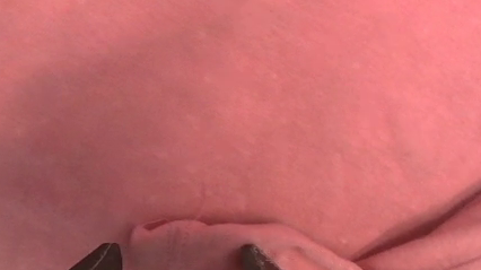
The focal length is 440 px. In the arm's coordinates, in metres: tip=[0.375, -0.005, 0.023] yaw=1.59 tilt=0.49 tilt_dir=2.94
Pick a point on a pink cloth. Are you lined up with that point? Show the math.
Pink cloth: pixel (316, 85)
Where the gripper would land: (179, 245)
Gap right in the picture ≈ 0.047 m
Gap up in the picture ≈ 0.053 m
Picture right, in the arm's axes = (cos(yaw), sin(yaw)) = (cos(1.59), sin(1.59)) = (-0.019, 1.000)
Picture up, in the arm's axes = (-sin(yaw), cos(yaw)) = (-1.000, -0.019)
Move = gap right · picture right + gap up · picture up = 0.047 · (-0.019, 1.000) + 0.053 · (-1.000, -0.019) = (-0.054, 0.046) m
Goal = tip + move = (0.375, -0.005) + (-0.054, 0.046) = (0.321, 0.041) m
Length of the move = √((-0.054)² + 0.046²) = 0.071 m
Lined up (within 0.02 m)? 0.071 ≥ 0.02, so no
